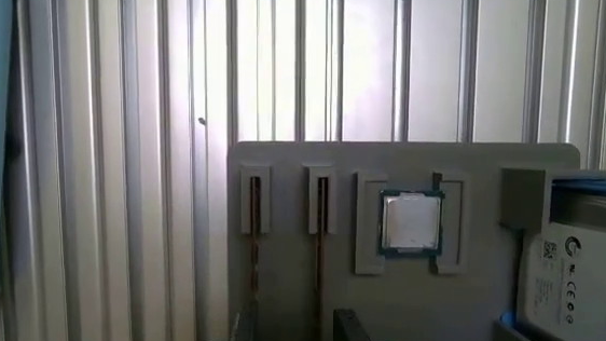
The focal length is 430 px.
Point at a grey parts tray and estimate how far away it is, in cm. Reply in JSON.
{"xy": [432, 302], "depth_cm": 25.5}
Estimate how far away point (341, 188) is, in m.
0.24
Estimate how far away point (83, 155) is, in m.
0.25
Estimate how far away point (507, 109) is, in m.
0.25
